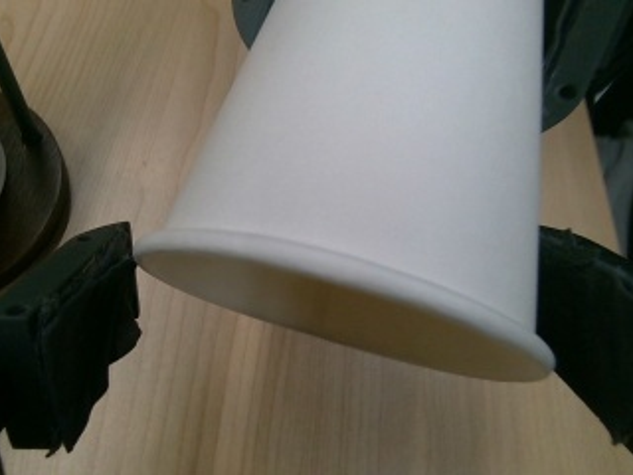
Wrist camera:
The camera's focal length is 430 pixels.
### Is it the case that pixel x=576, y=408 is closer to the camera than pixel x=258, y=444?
no

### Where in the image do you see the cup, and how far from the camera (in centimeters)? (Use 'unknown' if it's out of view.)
x=382, y=149, 5.7 centimeters

